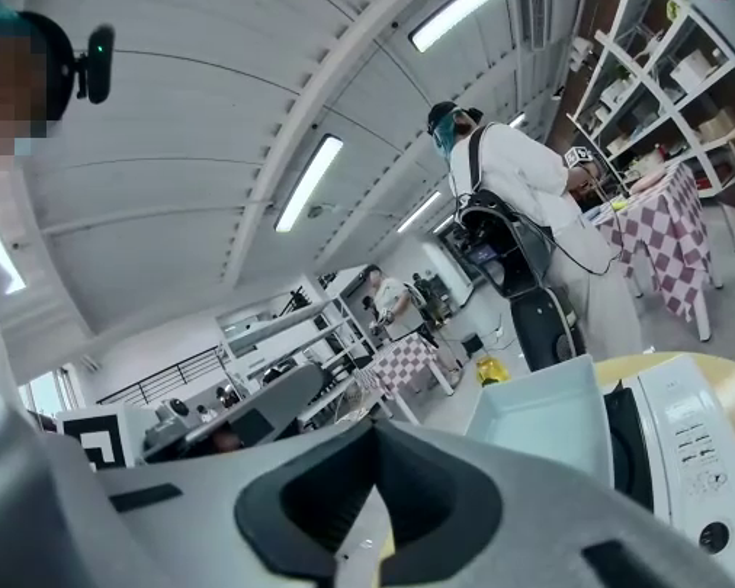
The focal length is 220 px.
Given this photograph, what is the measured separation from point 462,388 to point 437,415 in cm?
40.9

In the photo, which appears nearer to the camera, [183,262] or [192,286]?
[183,262]

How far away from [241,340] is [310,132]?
95.93 inches

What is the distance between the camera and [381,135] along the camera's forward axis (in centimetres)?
249.4

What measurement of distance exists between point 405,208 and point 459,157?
4.368 m

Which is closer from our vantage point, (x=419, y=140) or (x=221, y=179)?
(x=221, y=179)

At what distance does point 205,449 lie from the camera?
9.3cm

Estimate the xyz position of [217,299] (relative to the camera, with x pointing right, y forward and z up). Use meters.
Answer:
(-2.242, 2.939, -0.056)

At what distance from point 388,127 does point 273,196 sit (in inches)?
64.25

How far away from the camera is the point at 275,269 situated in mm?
3820

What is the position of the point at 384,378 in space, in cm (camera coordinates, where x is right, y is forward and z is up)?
(14.9, 189.0, -76.0)

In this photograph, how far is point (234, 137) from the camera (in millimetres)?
1471

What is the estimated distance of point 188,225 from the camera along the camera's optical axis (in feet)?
6.113

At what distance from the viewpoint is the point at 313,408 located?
7.877 feet

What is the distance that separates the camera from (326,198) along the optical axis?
302.8 centimetres

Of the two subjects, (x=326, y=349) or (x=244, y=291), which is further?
(x=326, y=349)

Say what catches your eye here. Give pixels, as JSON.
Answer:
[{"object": "pan", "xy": [548, 417]}]

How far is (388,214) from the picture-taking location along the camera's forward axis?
452.1cm
